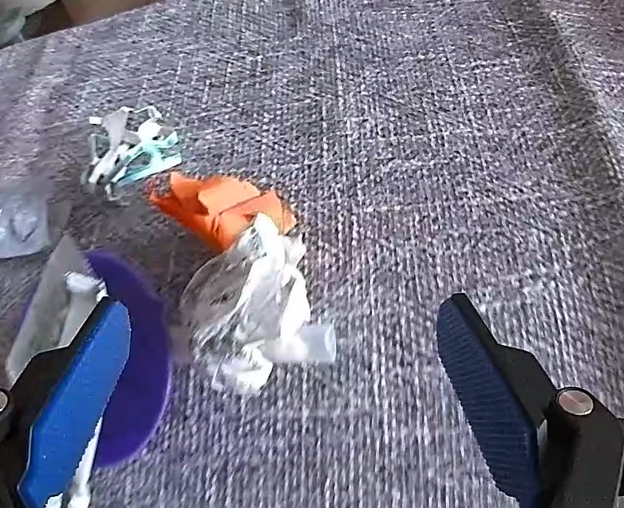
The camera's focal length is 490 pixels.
### Which one is more distant from the lens: the folded orange scrap seen at column 220, row 204 or pixel column 21, row 107? Reply in plain English.
pixel column 21, row 107

### Please report the distance between the lens and pixel column 144, row 56. Reply in plain English.
Close to 0.254 m.

### How far does pixel column 314, row 398 lie from the point of view of this shot? Reply in plain English.
About 0.159 m.

### Camera-to-pixel column 420, row 112 range? Reply in plain English.
0.203 m or so.

